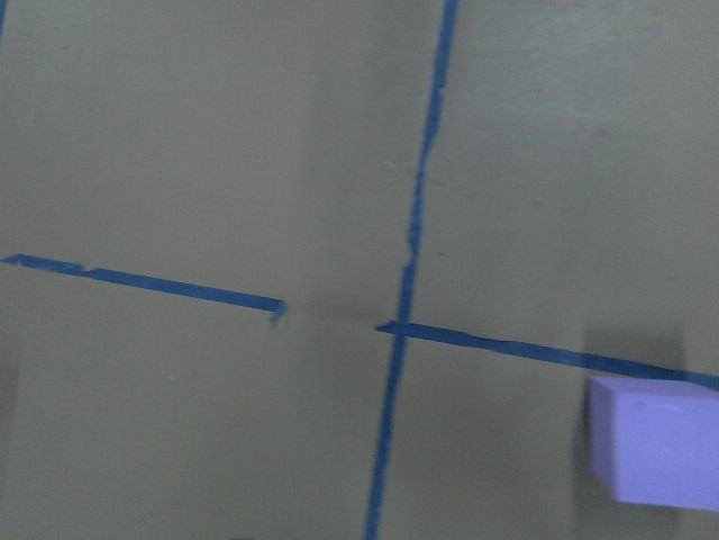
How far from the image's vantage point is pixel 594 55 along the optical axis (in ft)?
1.180

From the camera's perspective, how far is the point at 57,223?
1.444 feet

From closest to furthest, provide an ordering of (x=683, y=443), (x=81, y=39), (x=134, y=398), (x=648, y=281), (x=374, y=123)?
(x=683, y=443) → (x=648, y=281) → (x=374, y=123) → (x=134, y=398) → (x=81, y=39)

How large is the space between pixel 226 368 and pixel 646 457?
28.6 centimetres

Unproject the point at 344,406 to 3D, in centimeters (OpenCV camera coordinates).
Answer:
(-1.2, 10.1, 37.9)

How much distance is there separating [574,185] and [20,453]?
488 mm

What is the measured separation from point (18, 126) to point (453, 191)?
382 mm

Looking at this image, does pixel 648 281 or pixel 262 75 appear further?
pixel 262 75

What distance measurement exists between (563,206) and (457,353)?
0.125 meters

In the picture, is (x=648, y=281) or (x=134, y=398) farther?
(x=134, y=398)

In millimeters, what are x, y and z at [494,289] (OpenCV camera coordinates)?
(94, 15, 363)

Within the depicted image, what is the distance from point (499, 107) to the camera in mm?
371

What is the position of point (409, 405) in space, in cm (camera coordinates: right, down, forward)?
(3.5, 9.8, 37.0)

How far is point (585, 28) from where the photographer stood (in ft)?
1.188

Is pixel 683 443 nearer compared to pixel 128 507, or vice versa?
pixel 683 443

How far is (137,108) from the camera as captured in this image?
1.411 ft

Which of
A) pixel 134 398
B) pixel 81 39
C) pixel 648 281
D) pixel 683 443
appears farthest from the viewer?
pixel 81 39

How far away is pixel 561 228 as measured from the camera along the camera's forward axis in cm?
35.7

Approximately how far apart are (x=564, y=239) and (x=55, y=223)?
0.408m

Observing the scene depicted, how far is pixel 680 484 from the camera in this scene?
27.9 centimetres

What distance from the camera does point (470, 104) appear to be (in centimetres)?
37.5

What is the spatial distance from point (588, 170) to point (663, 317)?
10.9cm

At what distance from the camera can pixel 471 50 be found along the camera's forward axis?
14.85 inches
